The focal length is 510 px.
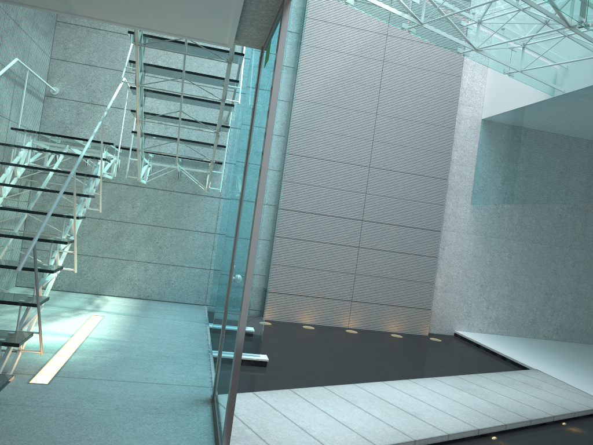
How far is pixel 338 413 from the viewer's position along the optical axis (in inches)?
117

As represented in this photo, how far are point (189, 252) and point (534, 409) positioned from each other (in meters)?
3.65

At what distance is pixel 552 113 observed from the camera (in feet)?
16.8

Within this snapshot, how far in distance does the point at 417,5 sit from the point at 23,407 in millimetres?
3758

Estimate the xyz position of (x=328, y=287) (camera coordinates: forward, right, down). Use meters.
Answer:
(5.83, 0.36, 0.94)

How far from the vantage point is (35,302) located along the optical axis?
2.87m

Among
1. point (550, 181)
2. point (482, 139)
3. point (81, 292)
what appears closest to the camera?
point (550, 181)

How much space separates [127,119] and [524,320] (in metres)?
5.39

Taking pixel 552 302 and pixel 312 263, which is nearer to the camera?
pixel 312 263

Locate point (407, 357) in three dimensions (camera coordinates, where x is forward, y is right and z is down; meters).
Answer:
(4.86, 1.06, 1.44)

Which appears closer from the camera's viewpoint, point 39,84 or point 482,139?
point 39,84

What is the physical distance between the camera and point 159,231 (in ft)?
18.5

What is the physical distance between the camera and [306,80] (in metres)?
5.78

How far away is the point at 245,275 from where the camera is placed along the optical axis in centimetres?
215

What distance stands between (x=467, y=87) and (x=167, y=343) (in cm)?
468

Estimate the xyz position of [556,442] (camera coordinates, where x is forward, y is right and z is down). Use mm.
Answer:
(3162, 1600, 1464)

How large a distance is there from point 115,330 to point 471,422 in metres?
2.74

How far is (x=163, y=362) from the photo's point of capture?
137 inches

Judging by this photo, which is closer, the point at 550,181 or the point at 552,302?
the point at 550,181

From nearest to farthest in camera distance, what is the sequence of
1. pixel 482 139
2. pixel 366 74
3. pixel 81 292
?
pixel 81 292 < pixel 366 74 < pixel 482 139

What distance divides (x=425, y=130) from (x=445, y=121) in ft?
0.92

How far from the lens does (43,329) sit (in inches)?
153

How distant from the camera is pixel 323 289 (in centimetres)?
582
